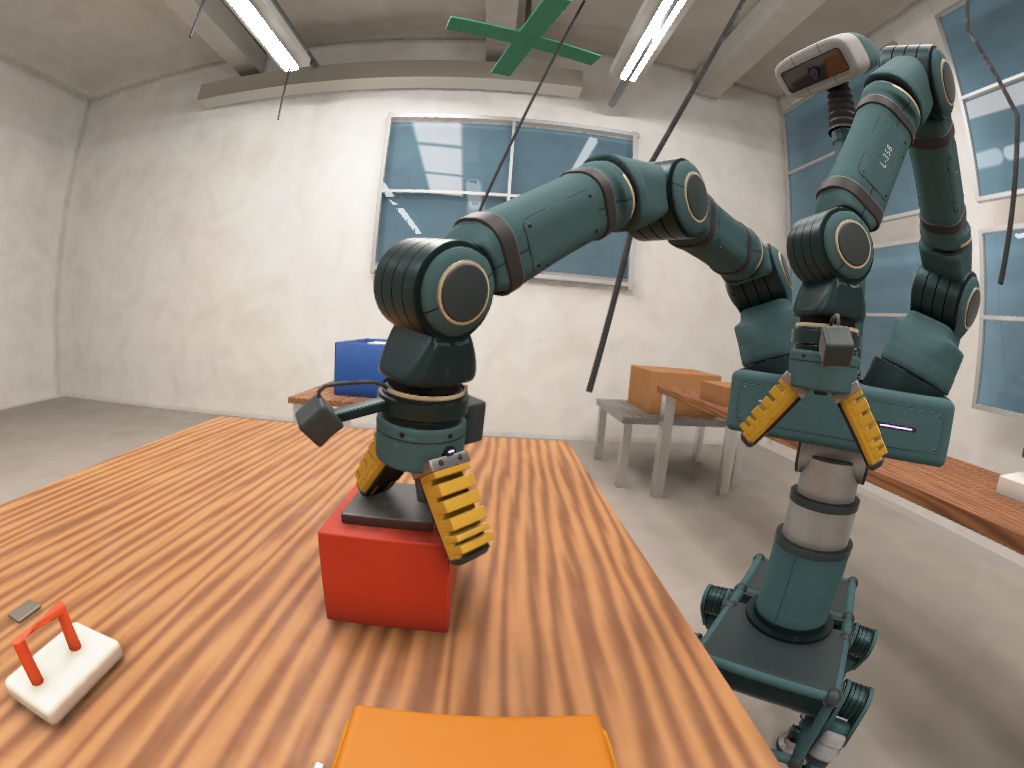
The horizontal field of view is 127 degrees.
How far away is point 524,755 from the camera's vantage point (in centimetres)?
16.9

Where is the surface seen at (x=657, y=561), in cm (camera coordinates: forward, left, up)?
(198.3, -68.2, -83.2)

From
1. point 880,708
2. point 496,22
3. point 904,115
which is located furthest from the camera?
point 496,22

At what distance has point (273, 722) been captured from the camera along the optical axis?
0.723ft

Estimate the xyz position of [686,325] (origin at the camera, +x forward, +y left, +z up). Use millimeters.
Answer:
(4266, -1703, 571)

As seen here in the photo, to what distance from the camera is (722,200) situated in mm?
4124

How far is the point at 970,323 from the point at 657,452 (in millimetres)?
2431

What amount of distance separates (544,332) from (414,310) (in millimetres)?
3959

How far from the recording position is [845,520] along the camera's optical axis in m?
0.638

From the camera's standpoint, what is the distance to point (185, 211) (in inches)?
151.33

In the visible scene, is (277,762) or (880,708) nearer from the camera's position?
(277,762)

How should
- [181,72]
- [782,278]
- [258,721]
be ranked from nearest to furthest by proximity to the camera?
[258,721] → [782,278] → [181,72]

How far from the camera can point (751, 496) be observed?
2874 mm

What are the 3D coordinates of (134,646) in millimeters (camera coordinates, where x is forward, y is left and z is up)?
(242, 306, -213)

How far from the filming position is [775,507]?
8.698 ft

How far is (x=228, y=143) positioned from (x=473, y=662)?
209.90 inches

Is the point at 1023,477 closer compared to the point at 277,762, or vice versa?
the point at 277,762

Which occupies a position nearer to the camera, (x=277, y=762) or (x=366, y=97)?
(x=277, y=762)

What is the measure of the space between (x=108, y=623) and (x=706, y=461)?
4.101 metres

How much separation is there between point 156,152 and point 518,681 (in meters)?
6.047

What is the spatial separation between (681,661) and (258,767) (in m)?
0.327

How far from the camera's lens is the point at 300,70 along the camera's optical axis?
347.6 centimetres

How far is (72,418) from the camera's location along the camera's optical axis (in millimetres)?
3150
